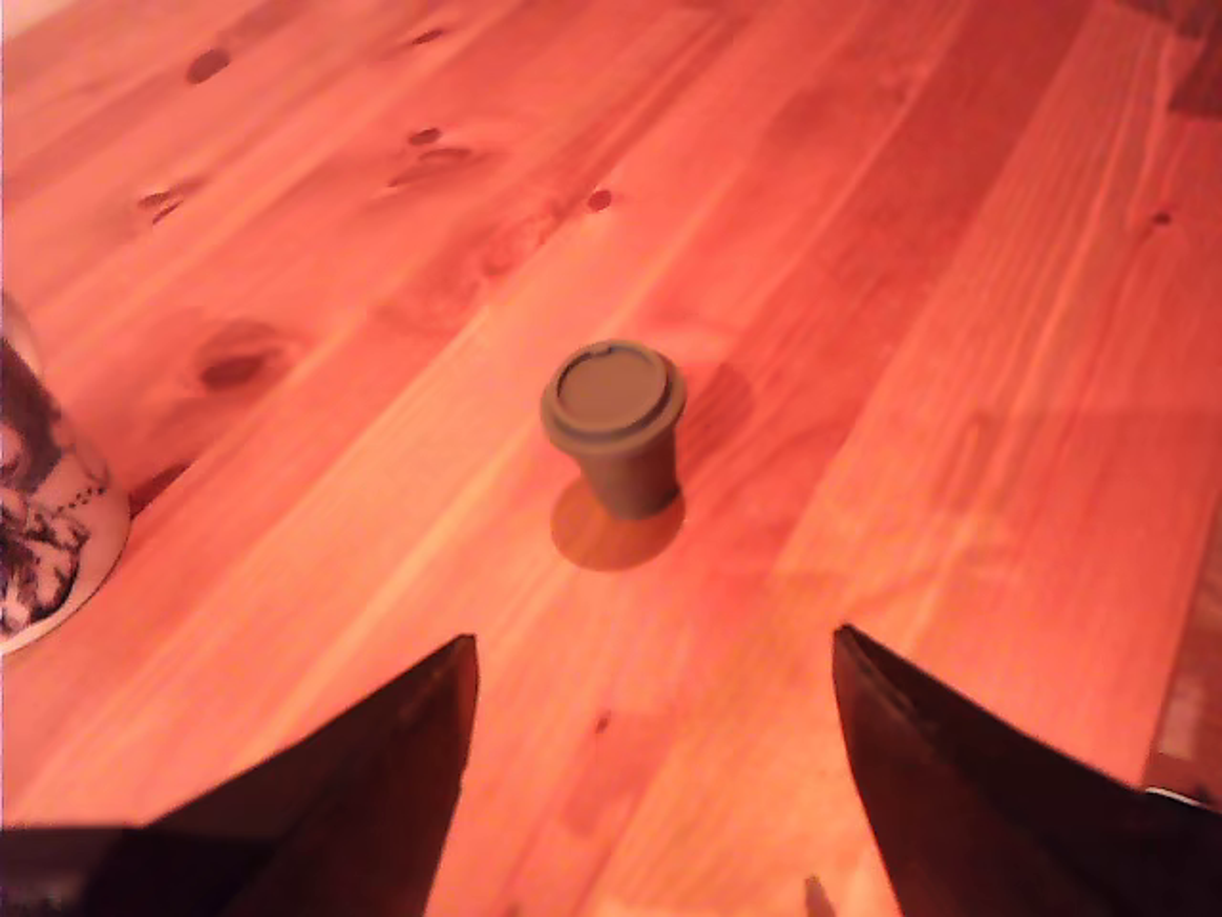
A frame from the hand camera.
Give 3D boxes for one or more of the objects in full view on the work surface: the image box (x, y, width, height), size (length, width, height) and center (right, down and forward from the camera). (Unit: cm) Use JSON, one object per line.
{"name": "small brown cup", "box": [542, 340, 143, 180], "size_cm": [3.3, 3.2, 4.2], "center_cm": [0.3, -0.3, 22.2]}

